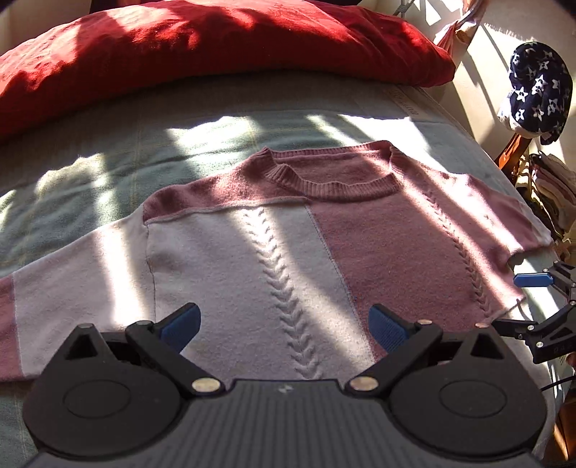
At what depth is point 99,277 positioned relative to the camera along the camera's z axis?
203 mm

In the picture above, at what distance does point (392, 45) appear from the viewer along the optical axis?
0.532 metres

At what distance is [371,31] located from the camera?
519mm

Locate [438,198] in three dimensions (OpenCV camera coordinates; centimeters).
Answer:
(22.1, -6.5, 33.8)

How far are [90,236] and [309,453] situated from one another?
28.0 cm

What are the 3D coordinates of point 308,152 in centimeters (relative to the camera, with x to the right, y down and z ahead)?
(3.0, -11.7, 33.3)

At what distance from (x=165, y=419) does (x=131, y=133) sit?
1.315ft

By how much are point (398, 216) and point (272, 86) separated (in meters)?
0.339

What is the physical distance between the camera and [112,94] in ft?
1.155

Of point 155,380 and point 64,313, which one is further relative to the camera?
point 64,313

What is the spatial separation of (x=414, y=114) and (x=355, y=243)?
0.442 meters

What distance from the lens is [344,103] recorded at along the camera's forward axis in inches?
17.94

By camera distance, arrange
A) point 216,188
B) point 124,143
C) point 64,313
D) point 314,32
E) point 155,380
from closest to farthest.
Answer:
1. point 155,380
2. point 64,313
3. point 216,188
4. point 124,143
5. point 314,32

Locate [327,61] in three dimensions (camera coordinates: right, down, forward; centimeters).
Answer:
(9.0, -38.6, 47.2)

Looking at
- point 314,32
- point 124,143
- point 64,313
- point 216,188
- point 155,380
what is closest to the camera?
point 155,380

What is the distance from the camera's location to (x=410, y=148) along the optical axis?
414 millimetres

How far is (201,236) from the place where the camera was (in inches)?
9.53

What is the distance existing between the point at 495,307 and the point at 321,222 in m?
0.249

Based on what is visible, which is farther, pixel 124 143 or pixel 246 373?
pixel 124 143

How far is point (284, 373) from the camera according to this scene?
0.187 metres

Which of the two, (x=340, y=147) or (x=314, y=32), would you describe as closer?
(x=340, y=147)

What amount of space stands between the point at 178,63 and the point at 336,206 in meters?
0.374

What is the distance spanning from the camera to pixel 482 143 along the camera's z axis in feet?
4.141
